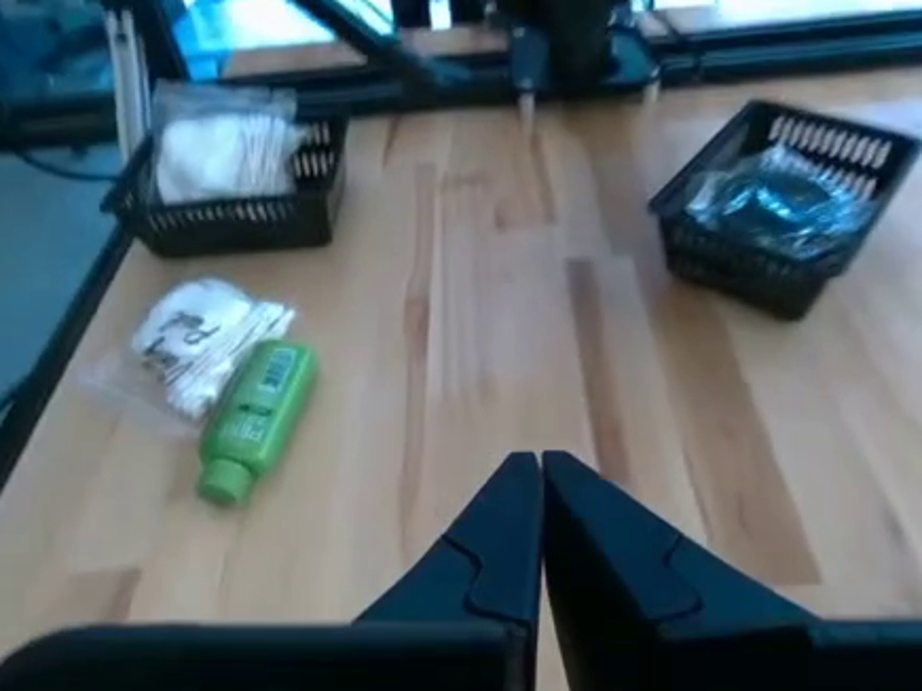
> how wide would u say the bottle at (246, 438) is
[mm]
40mm
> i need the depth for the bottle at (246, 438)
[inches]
13.5in
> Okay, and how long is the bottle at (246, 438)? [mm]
96mm
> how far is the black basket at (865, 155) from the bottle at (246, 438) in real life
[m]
0.415m
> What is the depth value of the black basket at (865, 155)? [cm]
44.1cm
